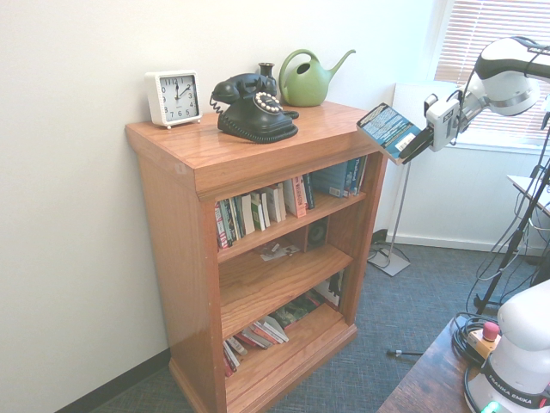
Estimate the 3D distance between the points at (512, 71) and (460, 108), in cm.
14.8
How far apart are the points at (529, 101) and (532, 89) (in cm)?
2.5
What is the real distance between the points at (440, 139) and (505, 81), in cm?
20.8
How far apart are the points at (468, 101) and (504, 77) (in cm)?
11.3
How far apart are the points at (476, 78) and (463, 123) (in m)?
0.111
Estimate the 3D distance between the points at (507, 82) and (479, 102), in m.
0.109
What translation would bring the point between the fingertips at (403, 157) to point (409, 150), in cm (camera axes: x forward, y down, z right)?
-2.0, -1.8, 0.8
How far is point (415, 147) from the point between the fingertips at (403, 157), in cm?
4.2
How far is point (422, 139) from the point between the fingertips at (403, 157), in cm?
6.5
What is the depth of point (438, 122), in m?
0.854
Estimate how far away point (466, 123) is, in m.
0.894
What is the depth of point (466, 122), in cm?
88.9
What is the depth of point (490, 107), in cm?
86.6
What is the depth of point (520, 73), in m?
0.719
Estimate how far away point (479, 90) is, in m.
0.863
